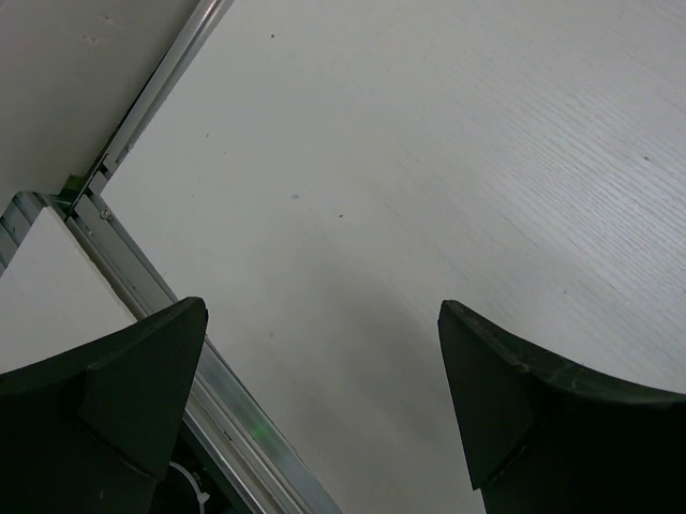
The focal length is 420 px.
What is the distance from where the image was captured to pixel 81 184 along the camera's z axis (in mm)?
451

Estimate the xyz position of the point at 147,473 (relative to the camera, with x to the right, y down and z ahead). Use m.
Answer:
(-0.048, 0.055, 0.107)

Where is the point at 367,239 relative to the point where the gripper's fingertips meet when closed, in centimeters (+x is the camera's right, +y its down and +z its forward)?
(2.8, -3.2, 14.3)

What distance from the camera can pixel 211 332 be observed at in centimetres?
34.1

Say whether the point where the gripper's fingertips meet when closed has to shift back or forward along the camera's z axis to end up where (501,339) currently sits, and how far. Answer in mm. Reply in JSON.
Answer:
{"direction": "back", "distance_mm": 47}

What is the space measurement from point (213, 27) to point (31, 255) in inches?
11.41

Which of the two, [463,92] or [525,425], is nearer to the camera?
[525,425]

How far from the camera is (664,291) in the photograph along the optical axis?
22.8 centimetres

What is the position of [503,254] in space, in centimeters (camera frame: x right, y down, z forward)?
(10.4, -0.4, 26.0)

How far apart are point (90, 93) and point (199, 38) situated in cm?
12.6

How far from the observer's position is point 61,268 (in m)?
0.405

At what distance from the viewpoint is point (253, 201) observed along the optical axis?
0.328m

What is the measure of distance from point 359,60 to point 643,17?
16.8cm

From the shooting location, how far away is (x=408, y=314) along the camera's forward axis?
281 mm

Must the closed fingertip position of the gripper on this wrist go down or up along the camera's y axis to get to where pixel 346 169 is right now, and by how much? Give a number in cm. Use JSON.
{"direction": "up", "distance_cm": 8.2}

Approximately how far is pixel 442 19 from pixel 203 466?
37.2 centimetres

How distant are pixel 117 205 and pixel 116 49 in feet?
0.479

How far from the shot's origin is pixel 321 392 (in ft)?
0.998

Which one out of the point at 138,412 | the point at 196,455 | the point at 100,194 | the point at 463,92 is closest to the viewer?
the point at 138,412

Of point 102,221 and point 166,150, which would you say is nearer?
point 166,150

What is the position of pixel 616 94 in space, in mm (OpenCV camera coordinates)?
(161, -95, 238)

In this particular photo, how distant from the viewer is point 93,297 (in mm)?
388

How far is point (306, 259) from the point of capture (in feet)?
1.018

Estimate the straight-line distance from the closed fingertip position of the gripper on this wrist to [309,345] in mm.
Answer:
166

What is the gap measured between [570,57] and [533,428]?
25.0 centimetres

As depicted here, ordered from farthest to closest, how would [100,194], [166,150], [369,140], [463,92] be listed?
[100,194] > [166,150] > [369,140] > [463,92]

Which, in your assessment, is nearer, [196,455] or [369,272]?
[369,272]
